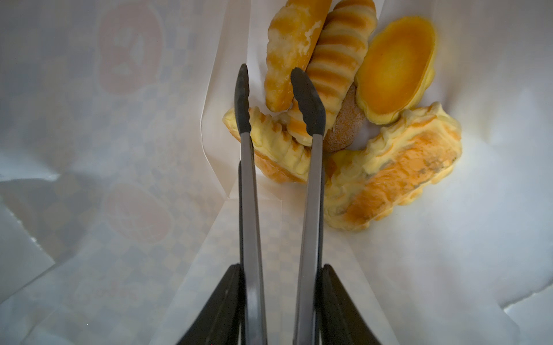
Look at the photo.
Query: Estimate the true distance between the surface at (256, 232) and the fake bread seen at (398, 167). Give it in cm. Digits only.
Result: 12.3
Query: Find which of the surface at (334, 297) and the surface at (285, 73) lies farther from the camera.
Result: surface at (285, 73)
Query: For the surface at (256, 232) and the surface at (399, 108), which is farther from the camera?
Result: surface at (399, 108)
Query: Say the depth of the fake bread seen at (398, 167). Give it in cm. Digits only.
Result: 15.0
